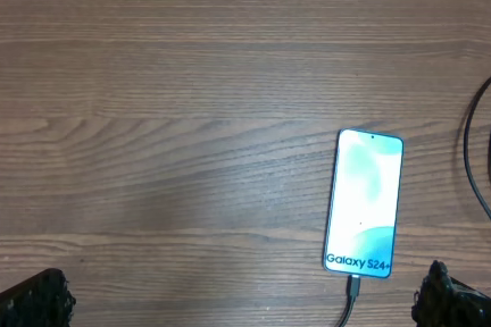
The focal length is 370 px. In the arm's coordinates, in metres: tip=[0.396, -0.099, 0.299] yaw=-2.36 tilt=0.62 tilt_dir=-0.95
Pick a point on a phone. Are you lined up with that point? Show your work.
Phone: pixel (368, 160)
Where the gripper would land, going straight down: (217, 234)
Gap right in the picture ~ 0.167 m
Gap up in the picture ~ 0.082 m
Picture right, in the arm's axes = (cos(yaw), sin(yaw)) = (cos(-2.36), sin(-2.36)) = (-0.710, -0.704)
Picture up, in the arm's axes = (-sin(yaw), cos(yaw)) = (0.704, -0.710)
Move = gap right * picture right + gap up * picture up = 0.167 * (-0.710, -0.704) + 0.082 * (0.704, -0.710) = (-0.061, -0.176) m
Goal = tip + move = (0.396, -0.099) + (-0.061, -0.176) = (0.335, -0.275) m
Distance to move = sqrt((-0.061)**2 + (-0.176)**2) = 0.186 m
Lined up (within 0.02 m)? 0.186 >= 0.02, so no
